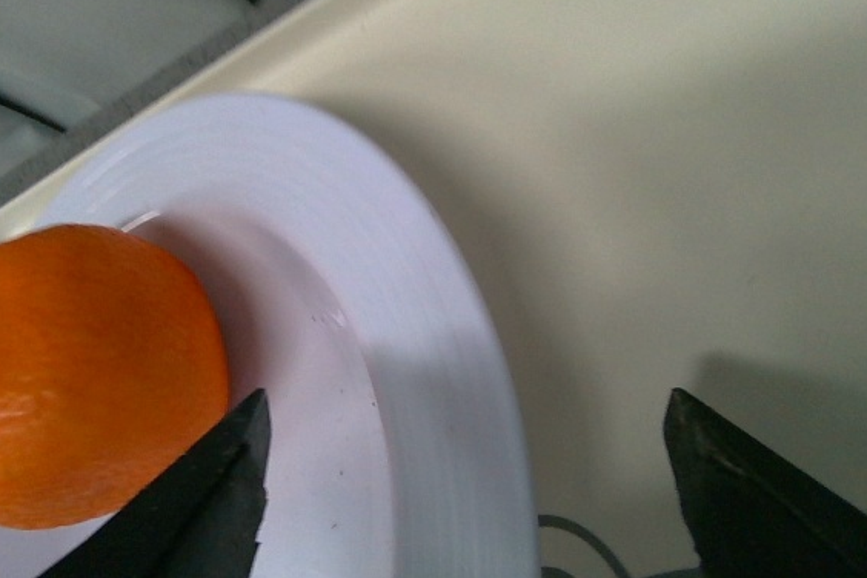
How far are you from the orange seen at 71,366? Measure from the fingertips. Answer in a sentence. It measures 8.0 cm.
